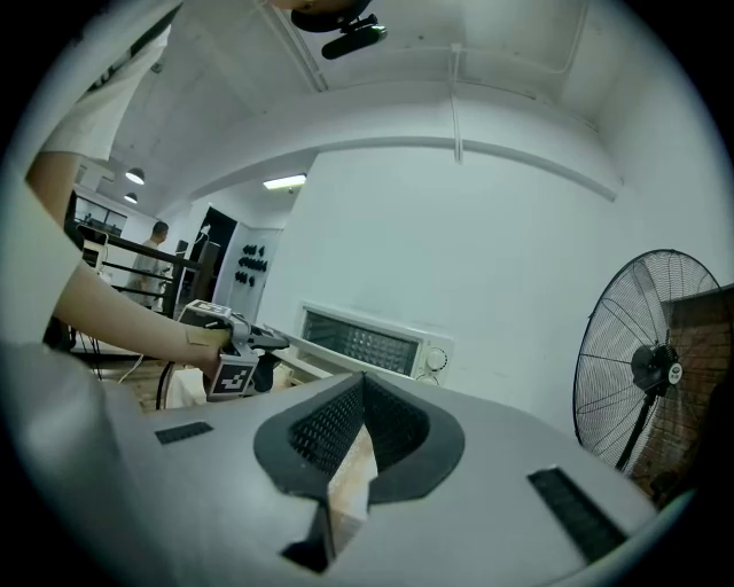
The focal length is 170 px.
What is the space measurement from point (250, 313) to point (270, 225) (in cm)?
195.8

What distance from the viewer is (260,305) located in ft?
3.161

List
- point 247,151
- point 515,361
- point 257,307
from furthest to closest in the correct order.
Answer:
point 257,307
point 247,151
point 515,361

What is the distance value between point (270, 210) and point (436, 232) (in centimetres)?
394.9

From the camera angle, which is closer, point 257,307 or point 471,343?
point 471,343

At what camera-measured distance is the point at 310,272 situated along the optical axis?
2.934ft

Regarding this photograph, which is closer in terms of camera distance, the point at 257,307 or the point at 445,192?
the point at 445,192

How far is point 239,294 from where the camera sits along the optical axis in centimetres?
347.6

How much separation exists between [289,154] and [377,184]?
925mm

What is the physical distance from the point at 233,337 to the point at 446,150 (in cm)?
124.4

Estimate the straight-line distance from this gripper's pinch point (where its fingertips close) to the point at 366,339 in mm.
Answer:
535

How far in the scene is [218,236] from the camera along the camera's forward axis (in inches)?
121.15

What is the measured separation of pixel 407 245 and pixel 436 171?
0.478 metres

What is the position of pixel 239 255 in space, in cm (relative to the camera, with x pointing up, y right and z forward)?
(78.5, -310.8, 359.0)

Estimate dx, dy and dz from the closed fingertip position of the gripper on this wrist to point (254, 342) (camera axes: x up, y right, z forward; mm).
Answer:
(-33, -173, 132)

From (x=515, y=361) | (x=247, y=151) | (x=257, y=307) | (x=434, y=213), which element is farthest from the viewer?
(x=257, y=307)

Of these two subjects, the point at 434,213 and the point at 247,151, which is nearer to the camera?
the point at 434,213

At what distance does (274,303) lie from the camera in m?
0.931

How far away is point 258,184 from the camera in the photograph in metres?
2.831

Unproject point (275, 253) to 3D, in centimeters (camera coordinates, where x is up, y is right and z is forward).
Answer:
(21.1, -57.7, 100.2)

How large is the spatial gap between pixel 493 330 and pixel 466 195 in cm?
64.6

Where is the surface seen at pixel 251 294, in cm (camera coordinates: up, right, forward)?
(-13.9, -252.1, 335.3)

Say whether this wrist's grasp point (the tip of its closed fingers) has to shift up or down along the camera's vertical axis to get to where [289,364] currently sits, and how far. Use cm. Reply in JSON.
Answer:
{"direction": "down", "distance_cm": 7.6}

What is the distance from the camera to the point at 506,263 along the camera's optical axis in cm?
63.6

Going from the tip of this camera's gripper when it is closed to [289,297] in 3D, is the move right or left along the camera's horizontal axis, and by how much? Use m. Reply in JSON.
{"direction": "left", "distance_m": 0.425}

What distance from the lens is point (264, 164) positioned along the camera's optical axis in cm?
129.9

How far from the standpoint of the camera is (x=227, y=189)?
282.3cm
